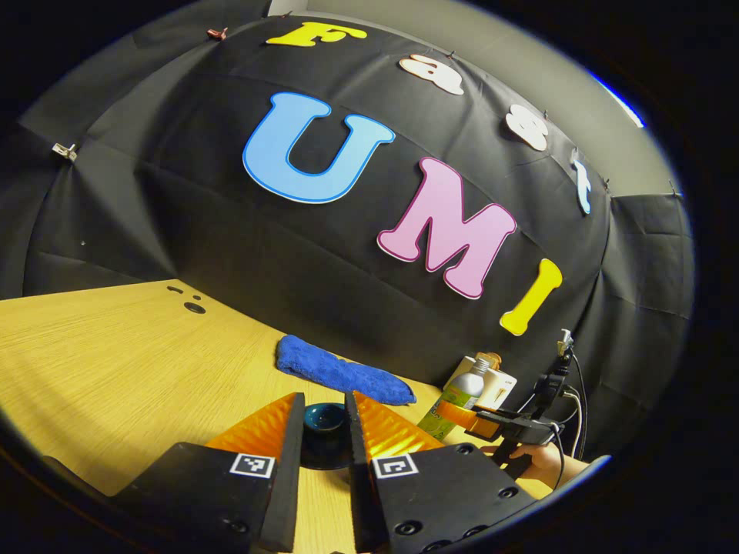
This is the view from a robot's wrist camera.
Given the spot at (362, 201) and the lid near (325, 435), return the one closer to the camera. the lid near (325, 435)
Let me check the distance from the spot at (199, 174) to the lid near (325, 435). Give it in cm. 69.3 cm
What's the straight distance from the spot at (485, 128) over to the spot at (362, 201)? Give it in cm. 57.7 cm
What's the spatial distance between the spot at (155, 384) and the spot at (202, 344)? Give it in cm. 17.6 cm
Please report the distance between the lens and the spot at (155, 384). Give it in cm. 17.9 cm
Distance between the spot at (284, 173) and the spot at (366, 199) please
Give it in cm. 21.6 cm
Can you tell how far the spot at (485, 128) is from the camera? Give it in cm. 64.1 cm
I'd like the distance from the camera to the spot at (199, 174). Give it in cm. 48.5 cm
